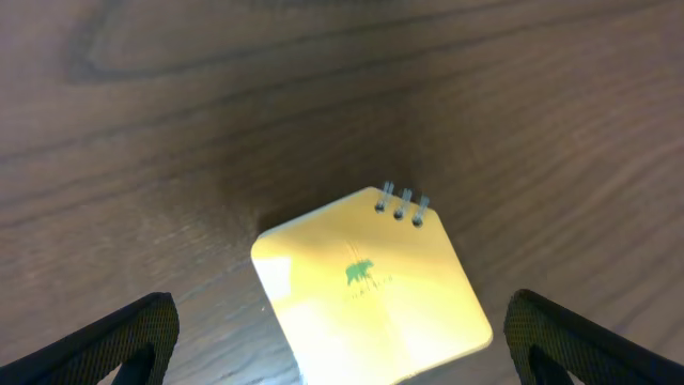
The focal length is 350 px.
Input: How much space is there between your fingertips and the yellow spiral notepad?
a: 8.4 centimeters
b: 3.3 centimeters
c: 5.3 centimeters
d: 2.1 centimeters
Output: c
